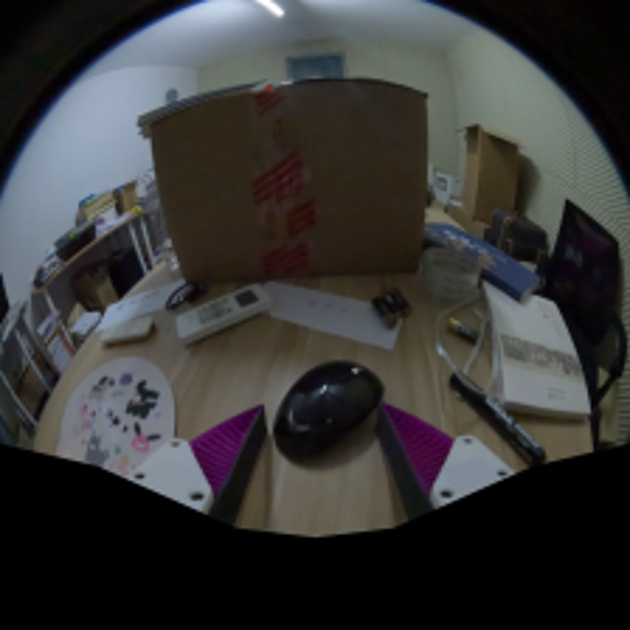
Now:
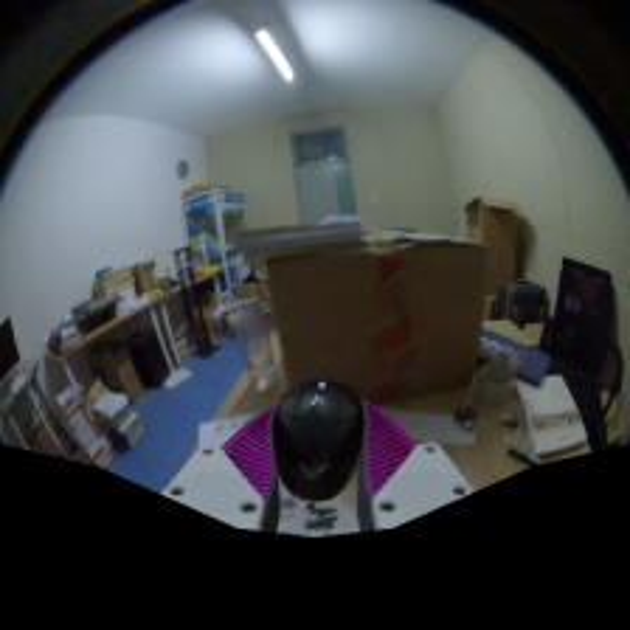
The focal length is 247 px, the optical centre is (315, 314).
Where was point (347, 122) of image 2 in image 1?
[347, 50]
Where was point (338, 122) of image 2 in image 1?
[338, 49]
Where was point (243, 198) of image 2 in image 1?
hidden
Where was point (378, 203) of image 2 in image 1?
hidden
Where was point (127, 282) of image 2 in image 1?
[109, 205]
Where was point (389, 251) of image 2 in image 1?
[270, 88]
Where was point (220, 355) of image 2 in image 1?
hidden
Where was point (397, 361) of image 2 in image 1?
[291, 216]
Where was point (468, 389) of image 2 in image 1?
[408, 278]
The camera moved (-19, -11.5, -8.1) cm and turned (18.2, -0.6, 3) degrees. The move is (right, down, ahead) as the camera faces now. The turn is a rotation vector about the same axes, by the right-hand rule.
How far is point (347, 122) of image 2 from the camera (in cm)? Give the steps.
Match in image 1: (347, 50)
Lens distortion: too large to triangulate
Depth ≈ 298.4 cm
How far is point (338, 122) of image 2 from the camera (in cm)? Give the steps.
Match in image 1: (338, 49)
Lens distortion: too large to triangulate
Depth ≈ 300.2 cm
